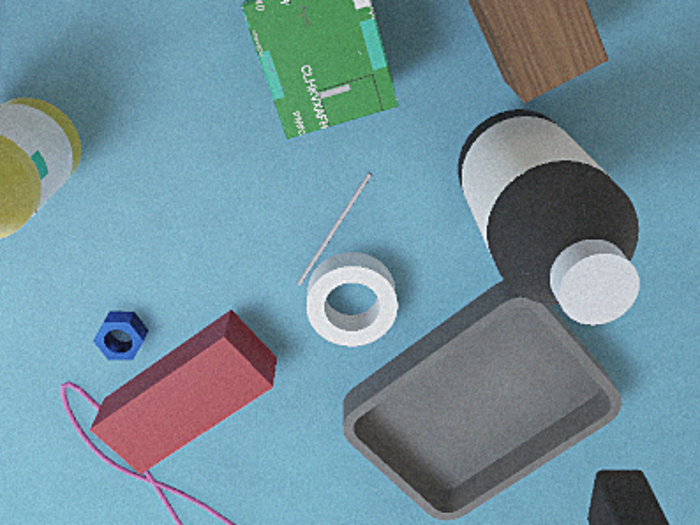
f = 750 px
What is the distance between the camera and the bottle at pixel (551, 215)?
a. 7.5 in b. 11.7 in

b. 11.7 in

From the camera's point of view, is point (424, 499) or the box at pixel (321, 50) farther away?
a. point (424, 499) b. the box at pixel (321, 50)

a. point (424, 499)

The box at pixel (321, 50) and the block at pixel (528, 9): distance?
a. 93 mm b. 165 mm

a. 93 mm

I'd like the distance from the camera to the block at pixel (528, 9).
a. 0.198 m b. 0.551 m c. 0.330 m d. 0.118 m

c. 0.330 m

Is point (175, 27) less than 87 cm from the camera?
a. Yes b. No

a. Yes

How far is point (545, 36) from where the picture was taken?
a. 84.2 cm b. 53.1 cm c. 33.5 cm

c. 33.5 cm

